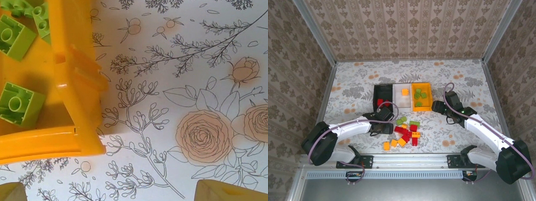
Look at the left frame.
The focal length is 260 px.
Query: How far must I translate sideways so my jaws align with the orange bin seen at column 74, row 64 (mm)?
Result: left 21mm
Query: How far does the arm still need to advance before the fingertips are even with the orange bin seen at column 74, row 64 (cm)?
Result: 7.7cm
